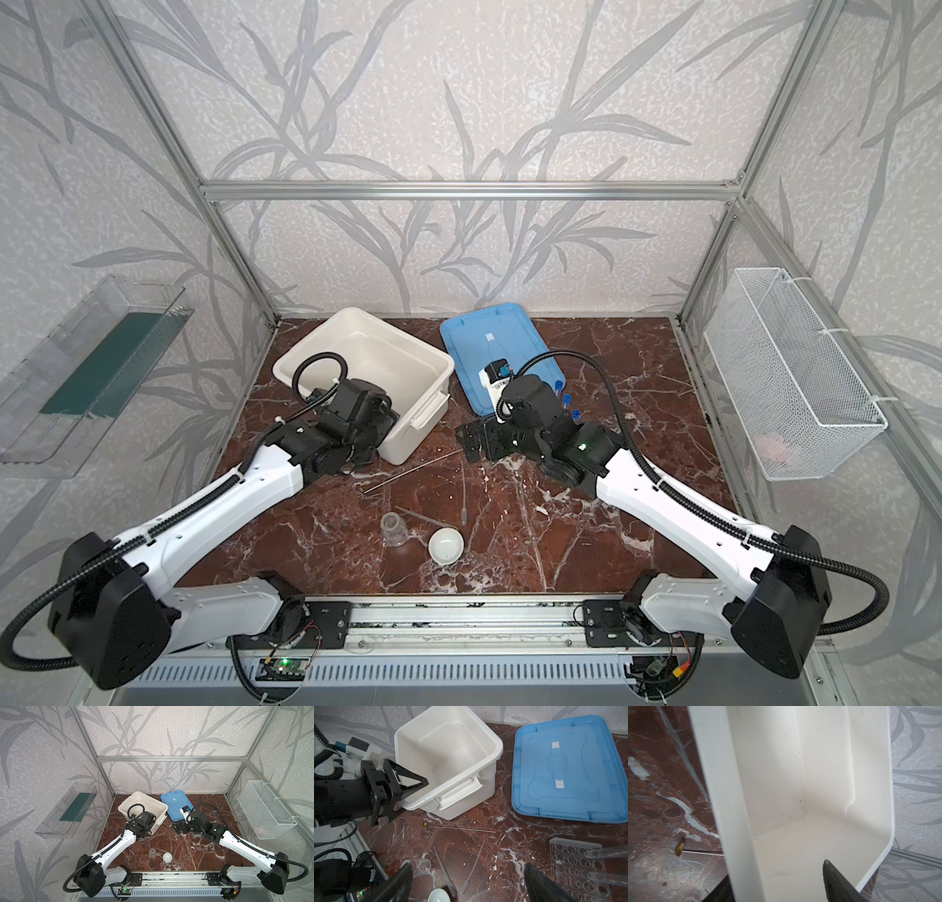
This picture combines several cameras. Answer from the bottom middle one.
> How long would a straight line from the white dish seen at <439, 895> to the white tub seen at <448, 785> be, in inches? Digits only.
10.5
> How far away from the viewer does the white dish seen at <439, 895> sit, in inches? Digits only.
11.2
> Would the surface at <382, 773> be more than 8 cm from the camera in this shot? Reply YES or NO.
YES.
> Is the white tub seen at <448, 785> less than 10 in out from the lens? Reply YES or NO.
YES.
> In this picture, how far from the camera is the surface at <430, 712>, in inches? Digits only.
13.9
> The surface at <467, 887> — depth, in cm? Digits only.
28.5
